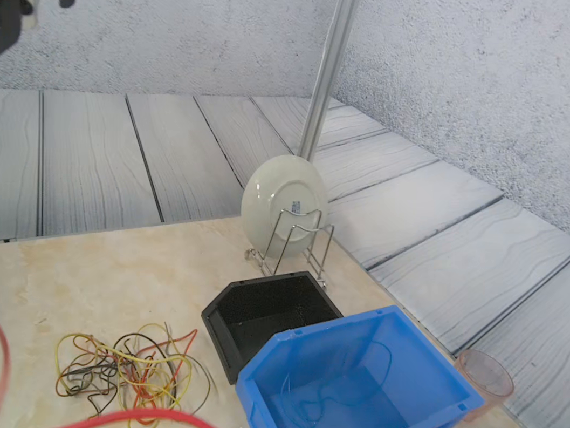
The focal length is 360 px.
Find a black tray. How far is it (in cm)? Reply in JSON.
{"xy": [259, 307], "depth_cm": 57.0}
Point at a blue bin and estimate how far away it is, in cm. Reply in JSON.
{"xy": [349, 386], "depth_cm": 51.8}
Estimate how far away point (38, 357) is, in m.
0.464
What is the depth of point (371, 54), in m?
0.698
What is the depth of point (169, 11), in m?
0.580
